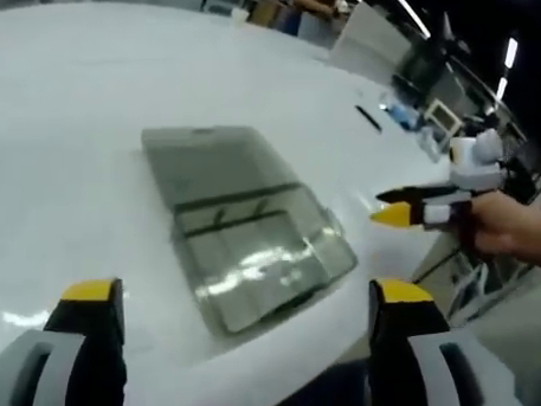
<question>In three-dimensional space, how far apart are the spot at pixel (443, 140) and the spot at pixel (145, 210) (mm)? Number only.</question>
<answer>1295</answer>
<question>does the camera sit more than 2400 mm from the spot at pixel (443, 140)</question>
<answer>no</answer>
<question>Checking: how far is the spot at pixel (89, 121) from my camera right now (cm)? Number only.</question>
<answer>26.0</answer>
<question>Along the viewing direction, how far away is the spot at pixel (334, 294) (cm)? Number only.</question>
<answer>28.0</answer>
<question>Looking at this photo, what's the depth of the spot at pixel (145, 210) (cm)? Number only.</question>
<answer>23.6</answer>
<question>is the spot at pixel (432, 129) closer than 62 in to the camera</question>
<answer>yes</answer>
